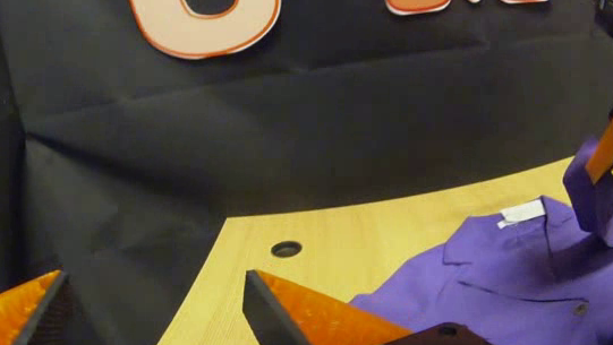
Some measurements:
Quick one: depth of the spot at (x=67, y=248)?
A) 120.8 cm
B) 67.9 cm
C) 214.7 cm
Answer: B)
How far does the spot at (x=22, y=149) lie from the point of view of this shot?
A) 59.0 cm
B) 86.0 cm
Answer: A)
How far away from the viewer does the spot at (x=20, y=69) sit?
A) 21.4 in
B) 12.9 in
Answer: A)
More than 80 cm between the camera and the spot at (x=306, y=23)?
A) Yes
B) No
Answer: B)
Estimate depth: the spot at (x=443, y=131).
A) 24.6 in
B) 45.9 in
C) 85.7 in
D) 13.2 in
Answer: A)
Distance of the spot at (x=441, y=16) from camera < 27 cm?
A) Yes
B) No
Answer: B)
